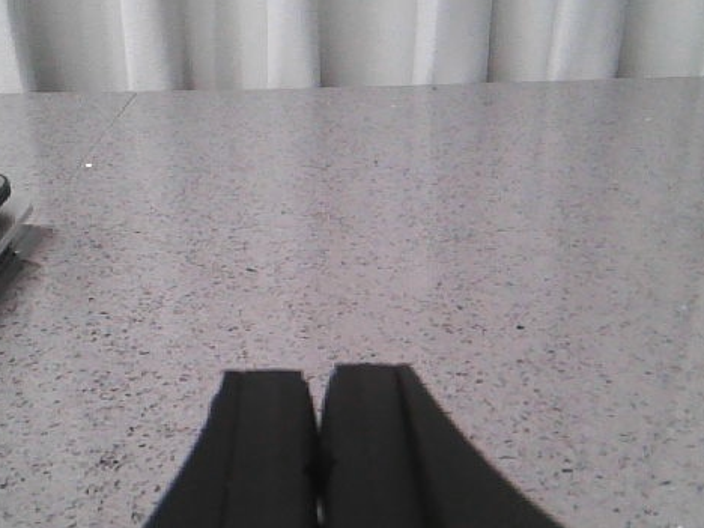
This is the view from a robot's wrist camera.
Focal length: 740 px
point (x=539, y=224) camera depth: 40.9 cm
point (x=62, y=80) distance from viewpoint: 67.6 cm
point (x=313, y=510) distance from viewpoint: 8.0 cm
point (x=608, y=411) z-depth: 26.9 cm
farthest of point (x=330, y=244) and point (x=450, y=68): point (x=450, y=68)
